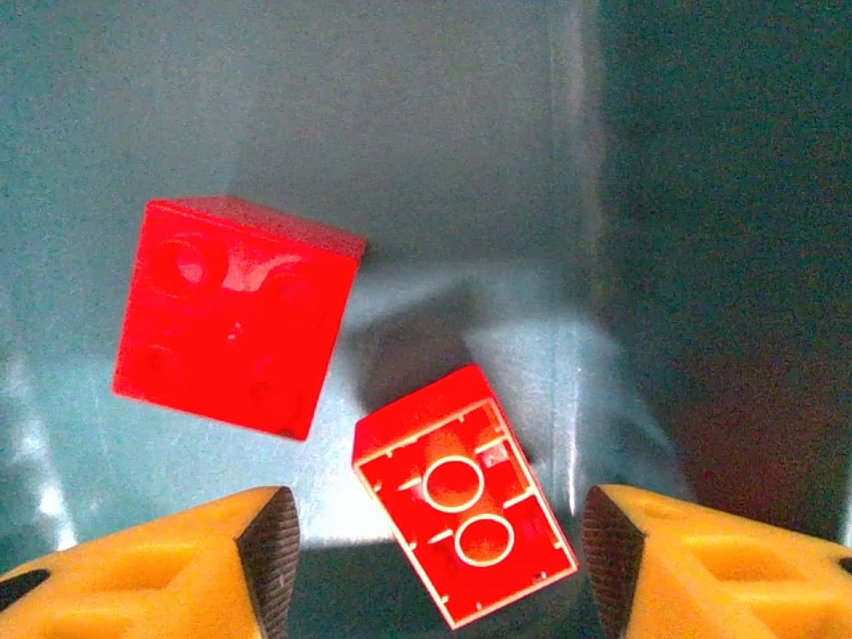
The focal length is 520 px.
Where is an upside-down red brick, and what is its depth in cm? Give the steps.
Pixel: (465, 513)
Opposite edges: (407, 397), (512, 604)
Apparent span = sqrt((512 - 407)^2 + (604 - 397)^2) = 232 px
Real span ≈ 5.1 cm
Distance = focal length * real span / apparent span = 520 * 5.1 / 232 = 11.4 cm
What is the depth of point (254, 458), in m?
0.124
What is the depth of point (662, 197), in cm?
9.7
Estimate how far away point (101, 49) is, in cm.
10.0
